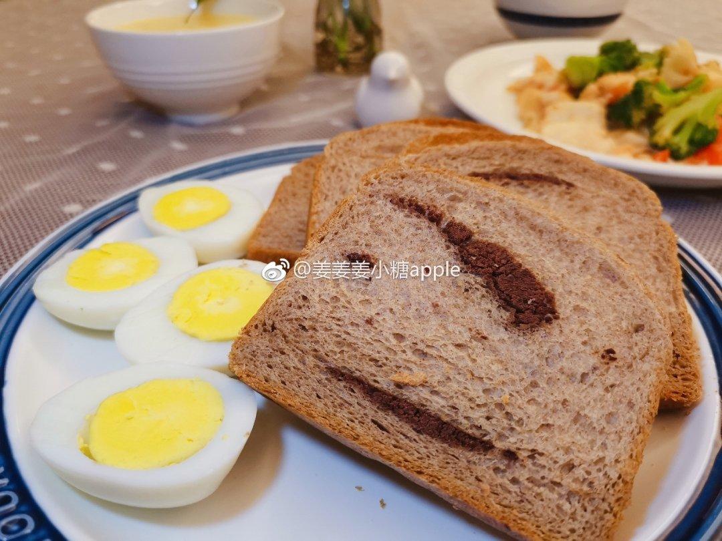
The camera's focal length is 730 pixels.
Report the depth value at the broccoli floret seen at column 601, row 63.
(A) 5 in (B) 13 in (C) 8 in
B

Please tell me the depth of the bread slice seen at column 590, row 215 as seen from the camera.
(A) 4 in (B) 9 in
B

Measure the straight-line distance from the sliced boiled egg half seen at column 147, row 434 to the broccoli floret seen at column 601, row 63.
(A) 6 in (B) 3 in (C) 10 in
C

Less than 9 in between the lens and the sliced boiled egg half seen at column 147, row 434?
(A) No (B) Yes
B

Is the camera more than 16 in away from pixel column 611, row 367?
(A) No (B) Yes
A

Between pixel column 627, row 358 and pixel column 493, row 65, which is further from where the shot was taken?
(A) pixel column 493, row 65 (B) pixel column 627, row 358
A

